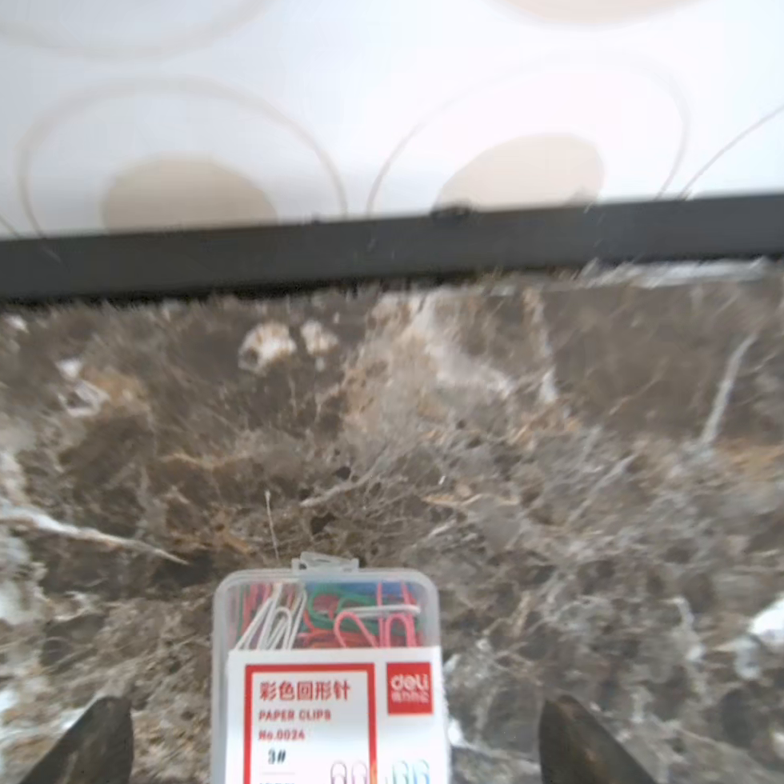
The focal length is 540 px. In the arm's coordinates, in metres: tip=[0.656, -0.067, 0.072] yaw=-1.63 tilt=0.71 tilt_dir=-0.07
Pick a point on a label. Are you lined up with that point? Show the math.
Label: at (337, 770)
Spot straight below the gripper: (333, 694)
Gap right in the picture: about 0.001 m
Gap up in the picture: about -0.014 m
Picture right, in the arm's axes = (cos(yaw), sin(yaw)) = (cos(-1.63), sin(-1.63)) = (-0.059, -0.998)
Picture up, in the arm's axes = (-sin(yaw), cos(yaw)) = (0.998, -0.059)
Move = gap right * picture right + gap up * picture up = 0.001 * (-0.059, -0.998) + (-0.014) * (0.998, -0.059) = (-0.014, 0.000) m
Goal = tip + move = (0.656, -0.067) + (-0.014, 0.000) = (0.642, -0.067) m
Length of the move = sqrt((-0.014)^2 + 0.000^2) = 0.014 m
Lined up (within 0.02 m)? 0.014 < 0.02, so yes
